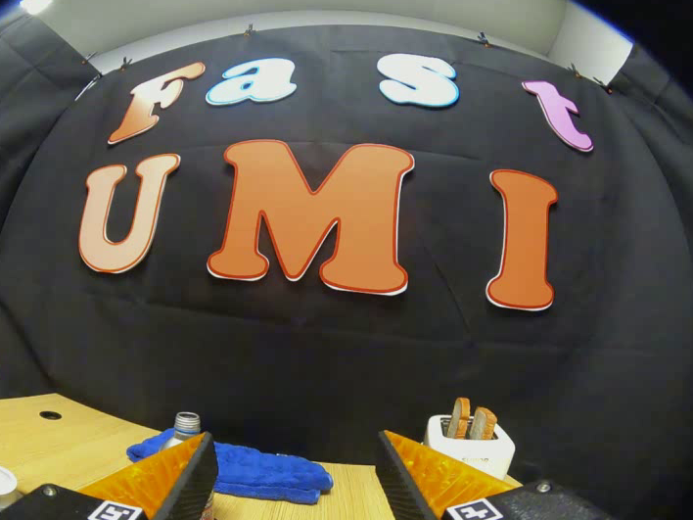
- What's the depth to pixel 479,213? A rough figure will do.
- Approximately 58 cm
- please estimate depth for pixel 340,173
A rough figure will do.
- Approximately 59 cm
- how far pixel 300,99 from pixel 340,173
A rough figure will do.
- Approximately 25 cm
- Please identify which of pixel 239,210 and pixel 133,482 is nearest the camera.
- Pixel 133,482
- Tell me how far it is between pixel 239,210 and pixel 344,204. A rough figure will do.
- Approximately 19 cm
- how far is pixel 497,320 from pixel 133,482 in real life
A rough figure will do.
- Approximately 59 cm
- Looking at this photo, what's the depth of pixel 497,320? A rough figure will do.
- Approximately 53 cm
- the depth at pixel 344,204? A rough figure will do.
- Approximately 57 cm
